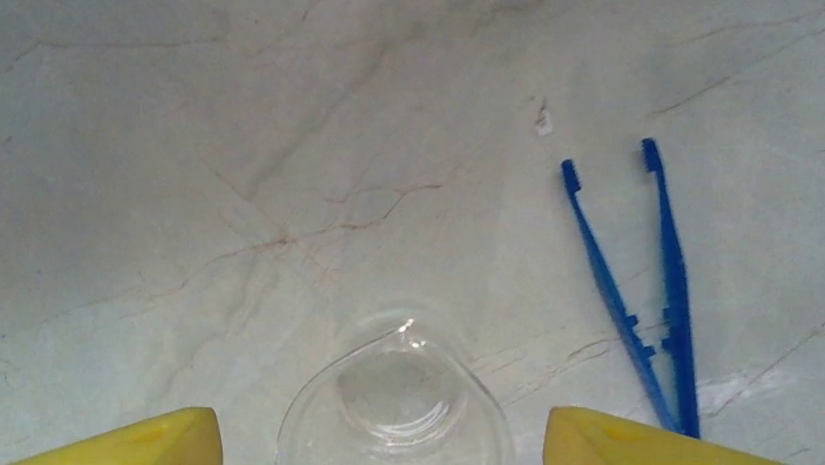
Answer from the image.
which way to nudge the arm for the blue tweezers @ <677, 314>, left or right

right

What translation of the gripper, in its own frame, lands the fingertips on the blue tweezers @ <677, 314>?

right 9.0 cm, down 2.0 cm, forward 6.6 cm

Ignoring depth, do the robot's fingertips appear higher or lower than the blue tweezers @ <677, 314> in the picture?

lower

